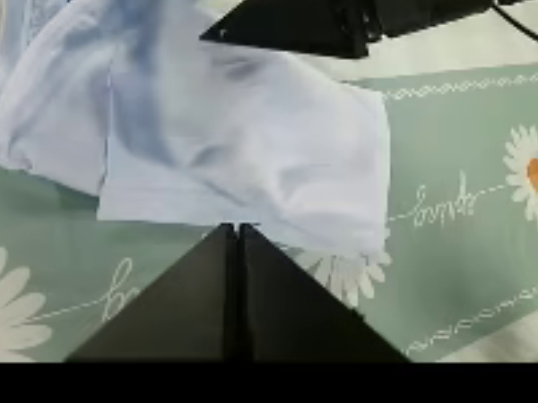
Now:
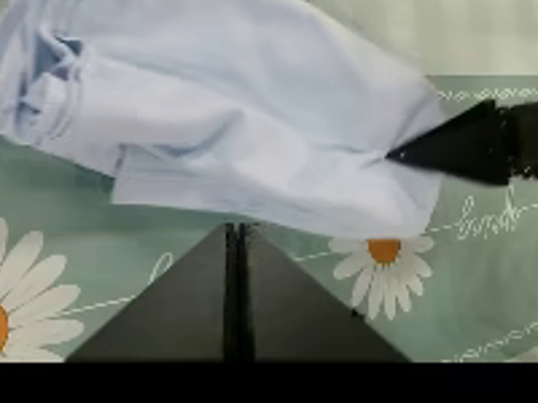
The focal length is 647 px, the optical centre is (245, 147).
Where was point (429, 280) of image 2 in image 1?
[389, 267]
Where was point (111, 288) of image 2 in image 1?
[75, 294]
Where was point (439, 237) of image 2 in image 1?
[395, 226]
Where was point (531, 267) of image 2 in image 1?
[494, 248]
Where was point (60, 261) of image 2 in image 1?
[24, 273]
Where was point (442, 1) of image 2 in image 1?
hidden
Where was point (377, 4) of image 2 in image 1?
hidden
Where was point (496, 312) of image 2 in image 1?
[463, 293]
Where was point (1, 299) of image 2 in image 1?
out of view
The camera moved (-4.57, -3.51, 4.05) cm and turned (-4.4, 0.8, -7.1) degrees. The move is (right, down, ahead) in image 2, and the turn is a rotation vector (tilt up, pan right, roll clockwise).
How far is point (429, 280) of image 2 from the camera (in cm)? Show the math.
In image 1: (389, 267)
Lens distortion: small
Corrected for the turn = (389, 267) rotated by (4.4, -0.8, 7.1) degrees = (365, 232)
Parallax in x = 365 − 429 = -64 px
Pixels from centre = 365 − 245 = 120 px
Depth = (focal length × move right − pixels from centre × move ahead) ÷ parallax = (647 × (-4.57) − 120 × 4.05) ÷ (-64) = (-2956.79 − 486) ÷ (-64) = -3442.79 ÷ (-64) = 53.8 cm
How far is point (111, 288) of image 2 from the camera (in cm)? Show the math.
In image 1: (75, 294)
Lens distortion: small
Corrected for the turn = (75, 294) rotated by (4.4, -0.8, 7.1) degrees = (54, 221)
Parallax in y = 221 − 288 = -67 px
Pixels from centre = 221 − 147 = 74 px
Depth = (focal length × move down − pixels from centre × move ahead) ÷ parallax = (647 × (-3.51) − 74 × 4.05) ÷ (-67) = (-2270.97 − 299.7) ÷ (-67) = -2570.67 ÷ (-67) = 38.4 cm
